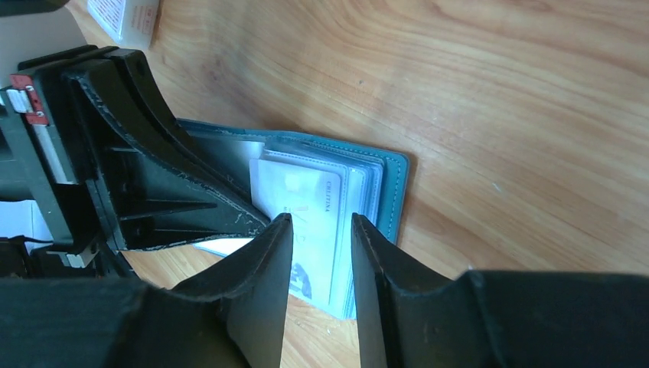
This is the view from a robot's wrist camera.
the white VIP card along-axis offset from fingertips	3cm
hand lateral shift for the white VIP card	left 1cm
